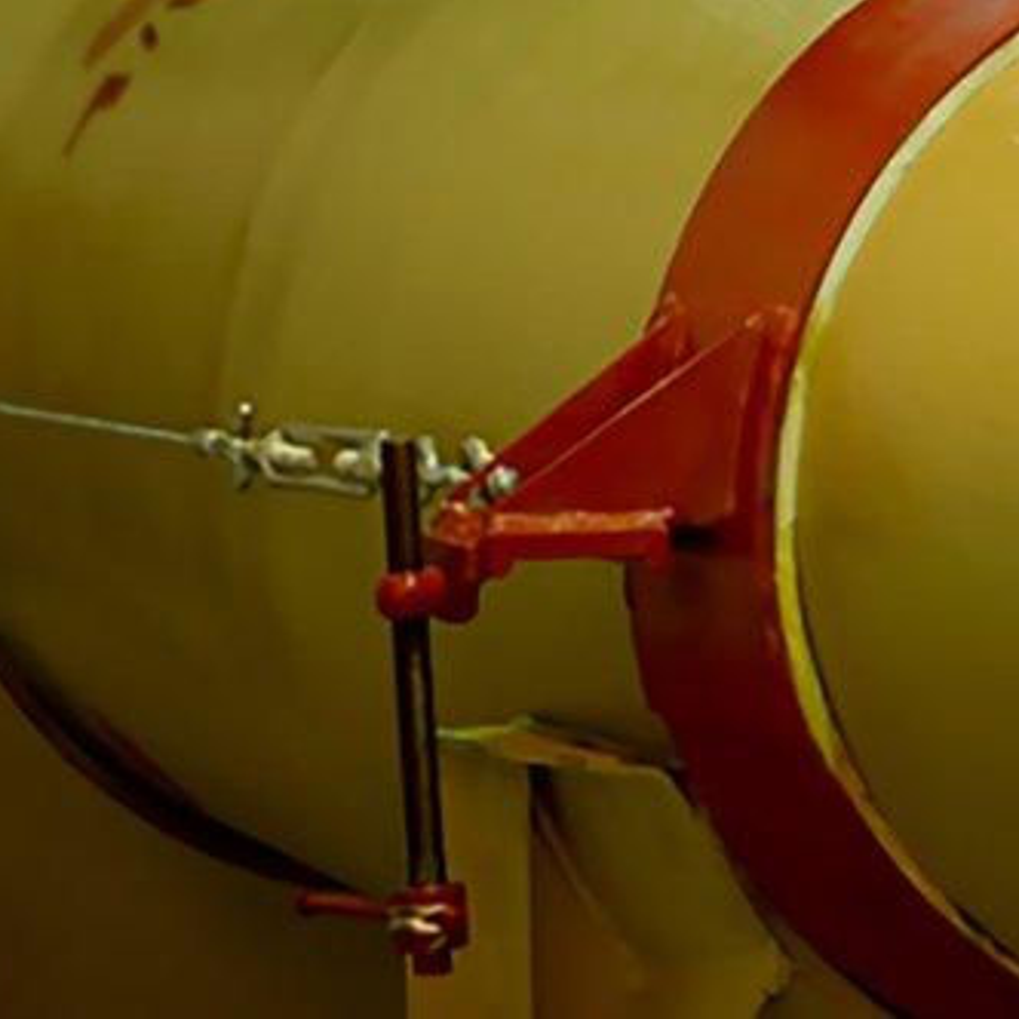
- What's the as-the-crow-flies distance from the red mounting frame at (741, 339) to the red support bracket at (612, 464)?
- 0.10 m.
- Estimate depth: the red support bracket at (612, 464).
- 3.02 m.
